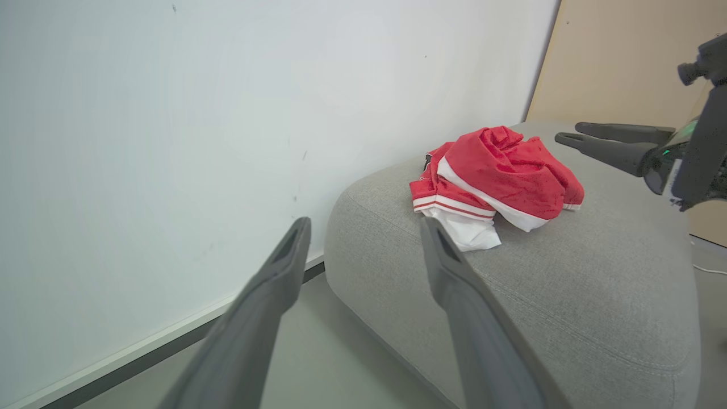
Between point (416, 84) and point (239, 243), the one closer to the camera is point (239, 243).
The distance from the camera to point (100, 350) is 439 millimeters.
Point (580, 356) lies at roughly 284 millimeters from the camera.
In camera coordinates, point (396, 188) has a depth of 492 millimeters.
